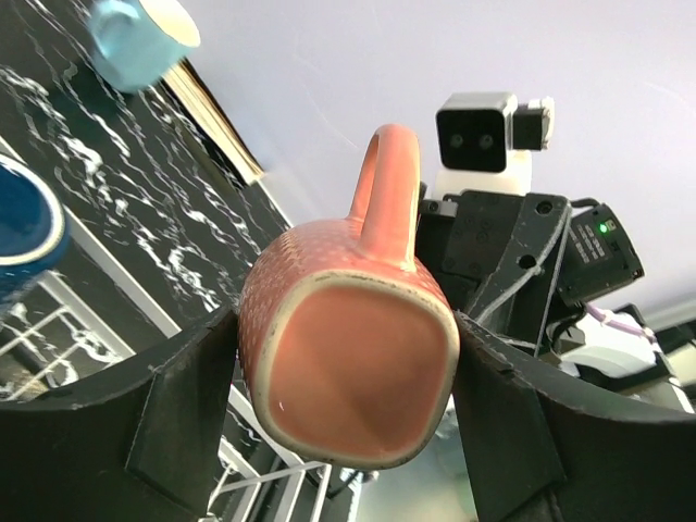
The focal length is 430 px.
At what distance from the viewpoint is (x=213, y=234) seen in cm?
54.9

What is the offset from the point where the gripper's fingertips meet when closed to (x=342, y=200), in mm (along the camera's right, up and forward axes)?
(-12, 137, 627)

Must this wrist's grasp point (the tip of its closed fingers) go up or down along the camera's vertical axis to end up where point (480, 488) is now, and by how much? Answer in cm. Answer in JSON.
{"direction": "down", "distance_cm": 4.0}

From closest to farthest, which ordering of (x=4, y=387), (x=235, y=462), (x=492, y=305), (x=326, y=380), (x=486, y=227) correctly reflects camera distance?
(x=326, y=380)
(x=492, y=305)
(x=486, y=227)
(x=4, y=387)
(x=235, y=462)

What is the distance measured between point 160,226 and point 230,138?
0.210 meters

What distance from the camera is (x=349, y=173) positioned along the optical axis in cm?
75.0

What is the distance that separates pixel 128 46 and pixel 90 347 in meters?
0.332

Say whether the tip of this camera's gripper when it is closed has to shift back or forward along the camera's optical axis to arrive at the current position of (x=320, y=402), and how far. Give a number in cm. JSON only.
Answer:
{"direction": "back", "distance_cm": 4.1}

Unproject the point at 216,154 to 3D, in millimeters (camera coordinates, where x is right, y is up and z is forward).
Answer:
(-198, 164, 632)

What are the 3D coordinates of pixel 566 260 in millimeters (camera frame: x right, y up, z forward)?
(143, 3, 278)

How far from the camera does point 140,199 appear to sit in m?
0.472

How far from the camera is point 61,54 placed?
1.535 ft

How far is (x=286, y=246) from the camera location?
0.125 metres

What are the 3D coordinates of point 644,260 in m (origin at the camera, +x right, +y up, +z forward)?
(0.502, 0.008, 0.715)

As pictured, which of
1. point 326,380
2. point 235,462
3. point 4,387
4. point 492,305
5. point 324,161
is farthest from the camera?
point 324,161

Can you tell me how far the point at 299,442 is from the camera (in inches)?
4.29

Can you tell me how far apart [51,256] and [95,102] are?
0.334 meters

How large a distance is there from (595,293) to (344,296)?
0.247 meters

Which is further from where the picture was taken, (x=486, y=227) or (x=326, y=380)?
(x=486, y=227)

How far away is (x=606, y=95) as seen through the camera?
61.7cm

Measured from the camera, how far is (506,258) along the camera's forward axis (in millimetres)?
205

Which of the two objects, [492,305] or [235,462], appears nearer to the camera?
[492,305]

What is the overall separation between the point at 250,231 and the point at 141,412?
21.96 inches

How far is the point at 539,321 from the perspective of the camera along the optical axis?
21.4 cm

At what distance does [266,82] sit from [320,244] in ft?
2.203

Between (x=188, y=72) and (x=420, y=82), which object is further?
(x=420, y=82)

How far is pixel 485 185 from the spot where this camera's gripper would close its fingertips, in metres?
0.154
